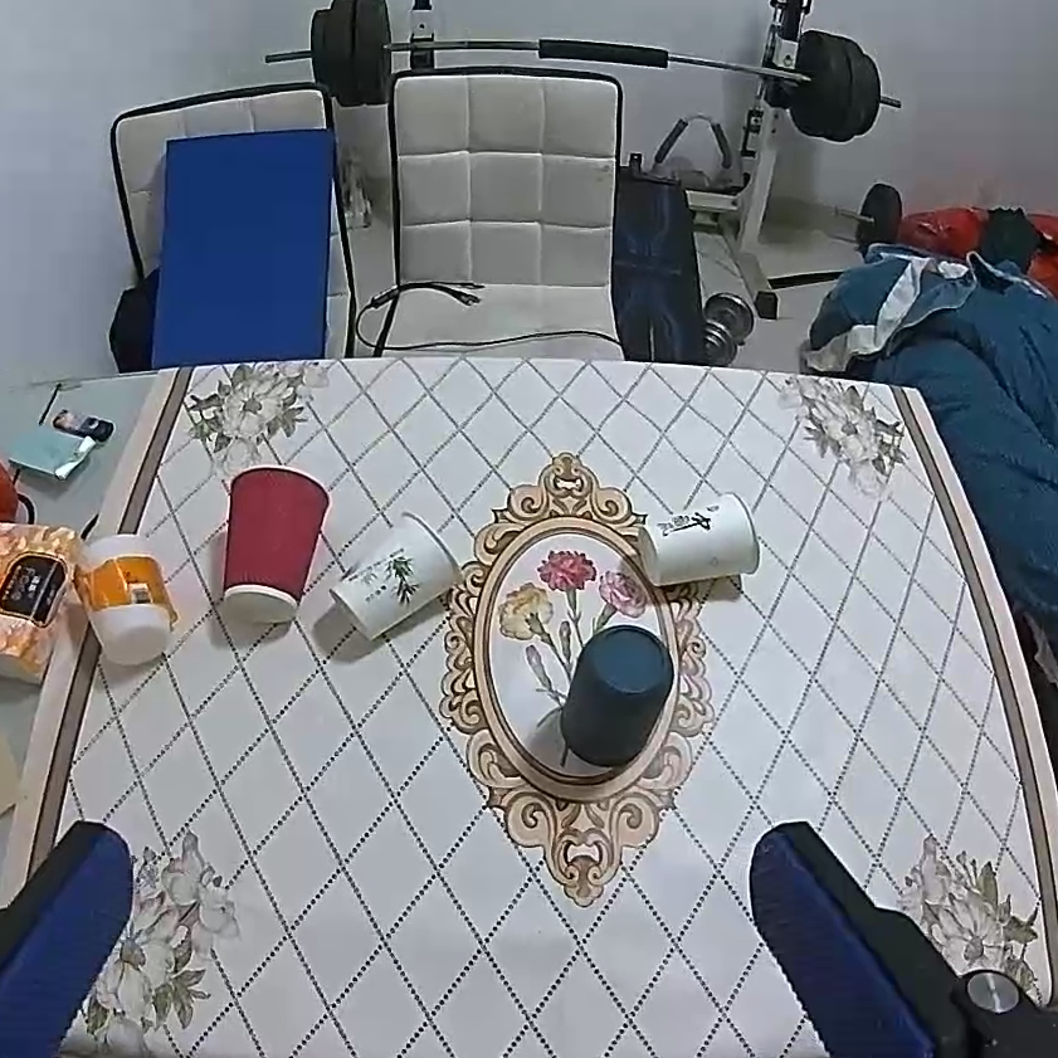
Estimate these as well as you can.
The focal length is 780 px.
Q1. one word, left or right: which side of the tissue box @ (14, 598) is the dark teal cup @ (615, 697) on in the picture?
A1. right

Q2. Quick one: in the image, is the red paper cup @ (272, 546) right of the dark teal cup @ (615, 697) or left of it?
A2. left

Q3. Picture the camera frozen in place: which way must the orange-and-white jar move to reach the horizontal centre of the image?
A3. right

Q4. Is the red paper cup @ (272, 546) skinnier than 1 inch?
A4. no

